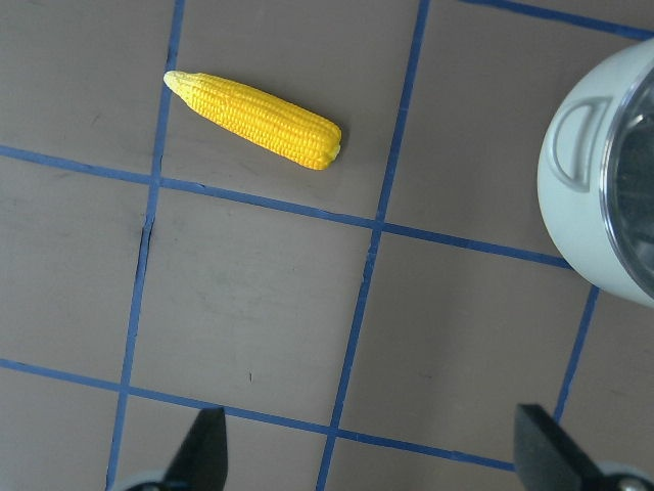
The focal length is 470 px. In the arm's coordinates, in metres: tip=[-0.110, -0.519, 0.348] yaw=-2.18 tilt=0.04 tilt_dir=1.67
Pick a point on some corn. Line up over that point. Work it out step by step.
Corn: at (273, 123)
Spot straight below the gripper: (351, 258)
Offset right in the image ≈ -0.073 m
Offset up in the image ≈ 0.136 m
Image right, in the arm's axes = (cos(yaw), sin(yaw)) = (cos(-2.18), sin(-2.18)) = (-0.572, -0.820)
Image up, in the arm's axes = (-sin(yaw), cos(yaw)) = (0.820, -0.572)
Move = offset right × image right + offset up × image up = -0.073 × (-0.572, -0.820) + 0.136 × (0.820, -0.572) = (0.153, -0.018) m
New position = tip + move = (-0.110, -0.519) + (0.153, -0.018) = (0.043, -0.537) m
Length of the move = √(0.153² + (-0.018)²) = 0.154 m
Lined up already (within 0.02 m)? 0.154 ≥ 0.02, so no
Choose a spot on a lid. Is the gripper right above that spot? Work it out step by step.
Lid: at (635, 161)
Spot straight below the gripper: (351, 258)
Offset right in the image ≈ 0.268 m
Offset up in the image ≈ 0.099 m
Image right, in the arm's axes = (cos(yaw), sin(yaw)) = (cos(-2.18), sin(-2.18)) = (-0.572, -0.820)
Image up, in the arm's axes = (-sin(yaw), cos(yaw)) = (0.820, -0.572)
Move = offset right × image right + offset up × image up = 0.268 × (-0.572, -0.820) + 0.099 × (0.820, -0.572) = (-0.072, -0.276) m
New position = tip + move = (-0.110, -0.519) + (-0.072, -0.276) = (-0.182, -0.795) m
Length of the move = √((-0.072)² + (-0.276)²) = 0.285 m
Lined up (within 0.02 m)? 0.285 ≥ 0.02, so no
